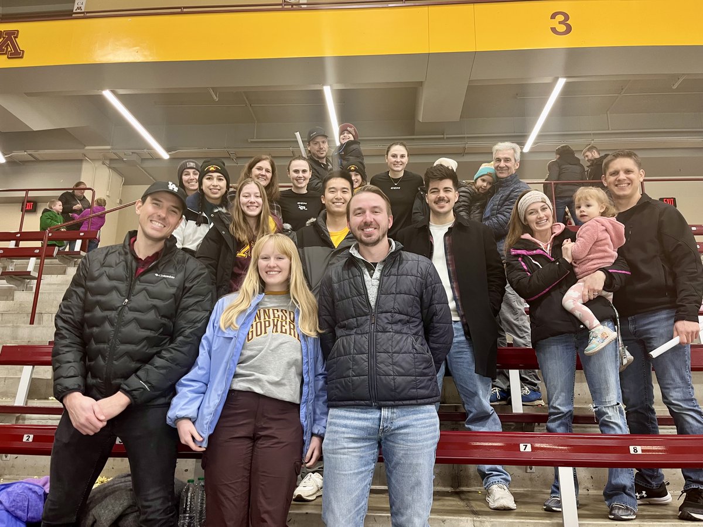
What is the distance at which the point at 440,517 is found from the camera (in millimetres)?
2328

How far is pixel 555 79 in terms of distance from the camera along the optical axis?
6.66 m

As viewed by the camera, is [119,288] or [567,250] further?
[567,250]

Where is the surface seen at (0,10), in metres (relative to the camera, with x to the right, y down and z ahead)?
(-7.73, -5.59, 10.95)

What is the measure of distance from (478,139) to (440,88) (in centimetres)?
390

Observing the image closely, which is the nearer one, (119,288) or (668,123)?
(119,288)

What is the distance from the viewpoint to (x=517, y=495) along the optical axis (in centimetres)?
280

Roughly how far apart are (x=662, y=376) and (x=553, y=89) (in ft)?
19.7

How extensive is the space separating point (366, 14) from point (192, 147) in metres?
6.48

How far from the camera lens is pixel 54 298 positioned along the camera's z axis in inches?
220

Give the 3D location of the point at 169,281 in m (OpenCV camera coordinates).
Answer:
(-0.79, 0.08, 2.16)

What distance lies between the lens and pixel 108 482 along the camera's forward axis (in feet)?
7.55

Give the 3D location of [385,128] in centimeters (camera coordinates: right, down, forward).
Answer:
(77, -305, 1121)

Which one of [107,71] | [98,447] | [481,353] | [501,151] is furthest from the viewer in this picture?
[107,71]

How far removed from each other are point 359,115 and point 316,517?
32.5 ft

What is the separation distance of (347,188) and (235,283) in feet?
2.91

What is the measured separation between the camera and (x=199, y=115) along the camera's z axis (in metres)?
11.3

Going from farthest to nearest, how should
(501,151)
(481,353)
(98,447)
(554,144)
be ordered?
1. (554,144)
2. (501,151)
3. (481,353)
4. (98,447)

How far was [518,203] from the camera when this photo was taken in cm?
279

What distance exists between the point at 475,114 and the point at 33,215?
10.9 metres

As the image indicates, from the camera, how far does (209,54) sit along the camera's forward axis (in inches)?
244

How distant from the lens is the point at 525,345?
11.3 feet
